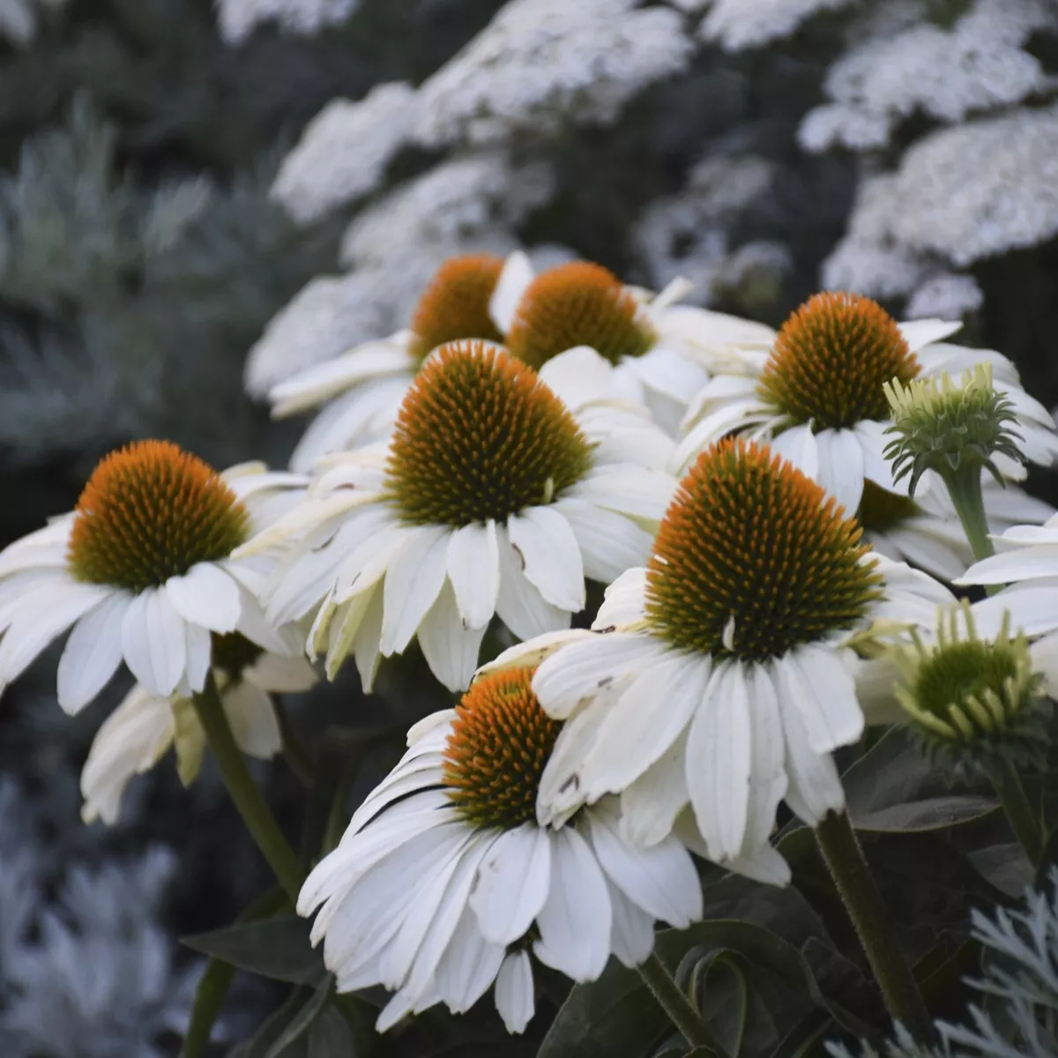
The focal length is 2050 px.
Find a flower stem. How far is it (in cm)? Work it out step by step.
Location: (873, 924)
Edges: (826, 815), (924, 1042)
Apparent size = √((924 − 826)² + (1042 − 815)²) = 247 px
Real size ≈ 3.7 cm
Distance from the camera = focal length × real size ÷ apparent size = 2050 × 3.7 ÷ 247 = 30.7 cm
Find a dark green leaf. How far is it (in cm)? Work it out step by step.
Location: (908, 790)
Edges: (842, 776), (994, 810)
Apparent size = √((994 − 842)² + (810 − 776)²) = 156 px
Real size ≈ 2.6 cm
Distance from the camera = focal length × real size ÷ apparent size = 2050 × 2.6 ÷ 156 = 34.2 cm
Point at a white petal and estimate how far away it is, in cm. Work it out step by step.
Location: (720, 761)
Edges: (718, 860), (725, 663)
Apparent size = √((725 − 718)² + (860 − 663)²) = 197 px
Real size ≈ 2.8 cm
Distance from the camera = focal length × real size ÷ apparent size = 2050 × 2.8 ÷ 197 = 29.1 cm
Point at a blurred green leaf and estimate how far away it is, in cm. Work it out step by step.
Location: (265, 949)
Edges: (183, 937), (323, 959)
Apparent size = √((323 − 183)² + (959 − 937)²) = 142 px
Real size ≈ 2.7 cm
Distance from the camera = focal length × real size ÷ apparent size = 2050 × 2.7 ÷ 142 = 39.0 cm
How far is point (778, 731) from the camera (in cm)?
29.5
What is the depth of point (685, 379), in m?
0.456
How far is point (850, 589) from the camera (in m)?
0.316
